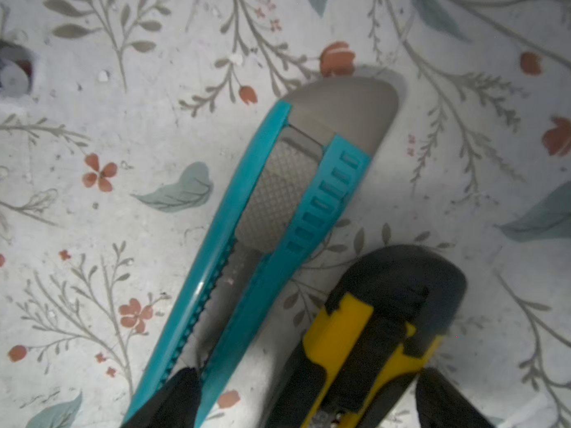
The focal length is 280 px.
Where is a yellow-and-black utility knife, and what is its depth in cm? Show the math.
Position in the image: (371, 340)
Endpoints: (301, 342), (395, 402)
Apparent size = √((395 − 301)² + (402 − 342)²) = 112 px
Actual size ≈ 3.6 cm
Depth = focal length × actual size ÷ apparent size = 280 × 3.6 ÷ 112 = 9.0 cm
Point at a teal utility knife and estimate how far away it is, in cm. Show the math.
Position in the image: (316, 140)
Endpoints: (210, 225), (294, 271)
Apparent size = √((294 − 210)² + (271 − 225)²) = 96 px
Actual size ≈ 2.9 cm
Depth = focal length × actual size ÷ apparent size = 280 × 2.9 ÷ 96 = 8.5 cm
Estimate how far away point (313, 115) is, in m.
0.079
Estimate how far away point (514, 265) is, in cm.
9.9
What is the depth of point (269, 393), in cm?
10.8
